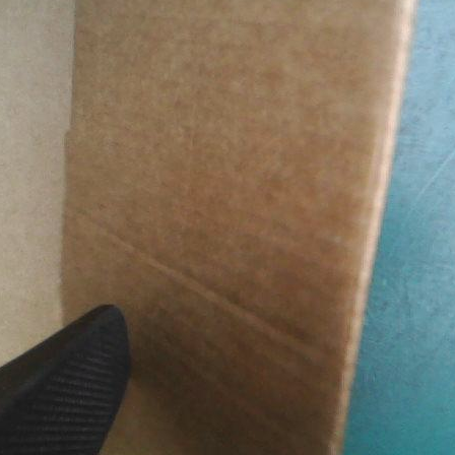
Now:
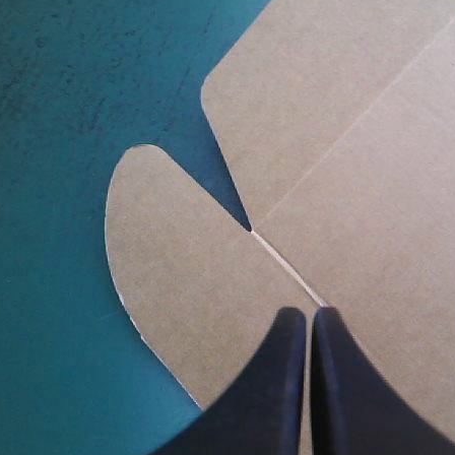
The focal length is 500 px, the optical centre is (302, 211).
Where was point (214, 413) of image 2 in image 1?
on the gripper
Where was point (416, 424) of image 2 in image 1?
on the gripper
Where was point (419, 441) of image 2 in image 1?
on the gripper
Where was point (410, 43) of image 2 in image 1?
out of view
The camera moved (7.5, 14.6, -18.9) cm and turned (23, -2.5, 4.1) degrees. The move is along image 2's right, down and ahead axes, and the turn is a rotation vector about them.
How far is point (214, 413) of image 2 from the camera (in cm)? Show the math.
Match in image 1: it moves with the camera, so can't triangulate
Depth ≈ 7.6 cm
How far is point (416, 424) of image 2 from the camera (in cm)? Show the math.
Match in image 1: it moves with the camera, so can't triangulate
Depth ≈ 7.4 cm
